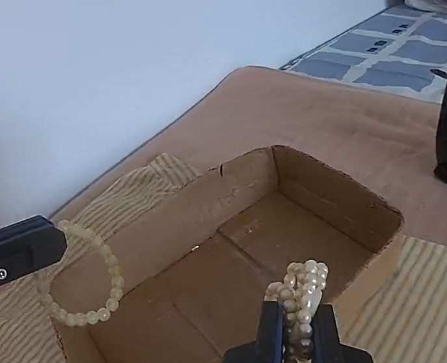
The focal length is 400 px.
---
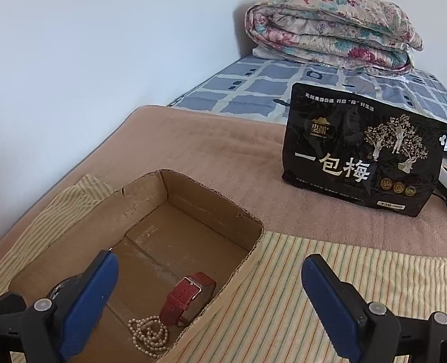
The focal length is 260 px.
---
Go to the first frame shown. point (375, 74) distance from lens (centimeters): 65
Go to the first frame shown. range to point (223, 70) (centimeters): 67
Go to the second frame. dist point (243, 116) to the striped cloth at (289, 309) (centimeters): 44
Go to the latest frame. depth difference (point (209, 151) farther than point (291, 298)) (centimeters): 22
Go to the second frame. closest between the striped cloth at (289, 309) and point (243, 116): striped cloth at (289, 309)
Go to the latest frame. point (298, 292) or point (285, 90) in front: point (298, 292)
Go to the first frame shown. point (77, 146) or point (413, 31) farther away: point (413, 31)
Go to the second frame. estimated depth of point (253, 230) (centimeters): 26
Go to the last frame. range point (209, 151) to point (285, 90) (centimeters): 37
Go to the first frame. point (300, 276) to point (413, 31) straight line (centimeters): 90
